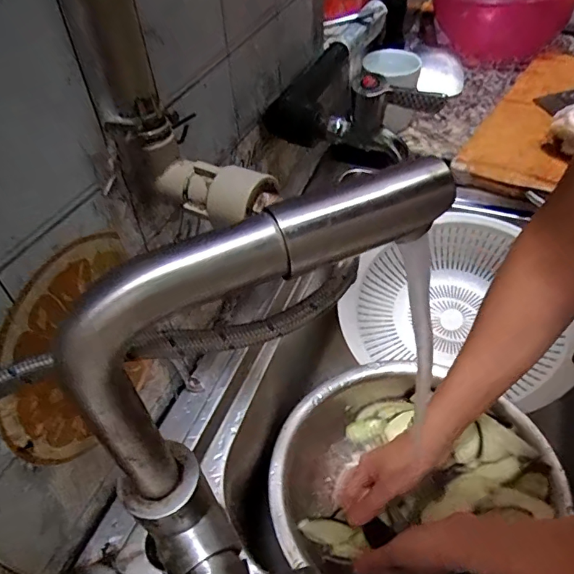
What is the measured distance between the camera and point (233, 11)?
0.353 m

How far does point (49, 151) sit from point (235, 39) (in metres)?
0.187

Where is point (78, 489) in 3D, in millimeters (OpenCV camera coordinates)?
(-140, 137, 301)

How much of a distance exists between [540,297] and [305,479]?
0.305 metres

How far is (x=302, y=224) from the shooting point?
17.0 cm

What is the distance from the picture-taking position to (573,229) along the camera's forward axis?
33.7cm

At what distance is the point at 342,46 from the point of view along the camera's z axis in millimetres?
525

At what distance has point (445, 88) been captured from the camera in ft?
2.697

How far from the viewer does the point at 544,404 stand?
49.3 cm

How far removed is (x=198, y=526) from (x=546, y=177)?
19.94 inches

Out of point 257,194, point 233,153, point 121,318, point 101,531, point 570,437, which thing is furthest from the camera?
point 570,437

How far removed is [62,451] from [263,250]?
0.676ft

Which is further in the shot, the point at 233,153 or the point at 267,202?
the point at 233,153

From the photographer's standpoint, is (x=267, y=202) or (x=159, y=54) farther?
(x=159, y=54)

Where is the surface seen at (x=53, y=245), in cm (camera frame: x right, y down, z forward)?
(-11.7, -1.9, 24.1)

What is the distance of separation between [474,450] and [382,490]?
117mm

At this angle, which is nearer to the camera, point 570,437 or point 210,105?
point 210,105

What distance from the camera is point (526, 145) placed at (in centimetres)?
59.1

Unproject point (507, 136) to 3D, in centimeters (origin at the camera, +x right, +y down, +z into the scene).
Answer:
(27.3, -18.1, 60.2)

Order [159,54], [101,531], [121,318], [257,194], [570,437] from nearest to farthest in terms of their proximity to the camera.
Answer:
[121,318] → [257,194] → [159,54] → [101,531] → [570,437]

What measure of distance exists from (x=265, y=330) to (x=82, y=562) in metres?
0.243

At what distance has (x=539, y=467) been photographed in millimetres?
432

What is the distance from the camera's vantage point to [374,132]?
0.401 metres
